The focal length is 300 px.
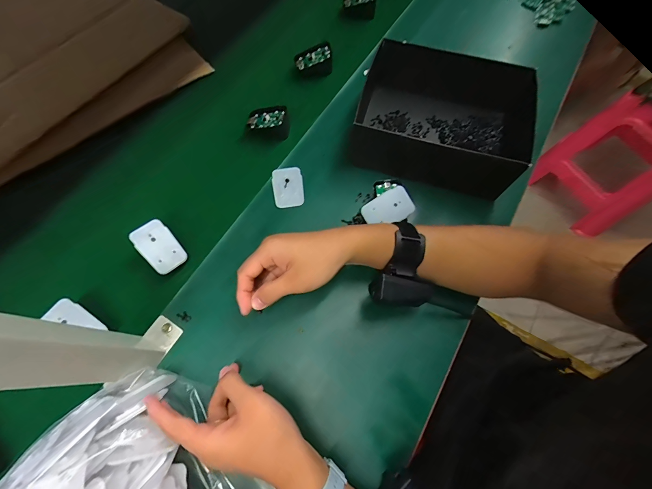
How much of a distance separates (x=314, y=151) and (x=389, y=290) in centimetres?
26.3

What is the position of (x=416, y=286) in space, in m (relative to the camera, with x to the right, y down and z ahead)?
(0.105, 0.049, 0.353)

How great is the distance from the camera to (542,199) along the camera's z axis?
4.448ft

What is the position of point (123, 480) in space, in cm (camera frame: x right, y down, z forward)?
(-19.7, 23.0, 29.6)

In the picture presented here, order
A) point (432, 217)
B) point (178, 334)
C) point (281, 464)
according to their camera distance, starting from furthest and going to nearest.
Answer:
1. point (432, 217)
2. point (178, 334)
3. point (281, 464)

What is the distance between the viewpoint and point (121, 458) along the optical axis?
30.7cm

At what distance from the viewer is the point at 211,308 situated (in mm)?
396

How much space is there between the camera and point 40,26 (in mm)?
557

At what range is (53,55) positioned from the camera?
0.566 metres

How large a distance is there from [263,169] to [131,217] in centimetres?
30.6

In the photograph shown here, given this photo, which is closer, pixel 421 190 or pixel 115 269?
pixel 421 190

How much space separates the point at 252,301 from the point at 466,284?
259mm

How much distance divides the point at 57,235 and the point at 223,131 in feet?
1.275

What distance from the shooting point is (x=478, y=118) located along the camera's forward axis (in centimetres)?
51.0

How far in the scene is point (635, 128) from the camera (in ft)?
3.600

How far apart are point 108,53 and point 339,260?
65.8 cm

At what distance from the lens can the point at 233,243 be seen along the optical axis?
417 millimetres

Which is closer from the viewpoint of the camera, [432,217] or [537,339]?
[432,217]

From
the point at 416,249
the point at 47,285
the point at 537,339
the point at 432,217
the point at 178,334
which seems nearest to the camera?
the point at 416,249

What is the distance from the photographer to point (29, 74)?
1.825 feet

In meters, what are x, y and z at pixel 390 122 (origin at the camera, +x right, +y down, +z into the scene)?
(0.111, -0.208, 0.514)

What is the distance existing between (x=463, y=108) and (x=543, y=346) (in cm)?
98.6

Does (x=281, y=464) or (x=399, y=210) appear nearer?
(x=281, y=464)
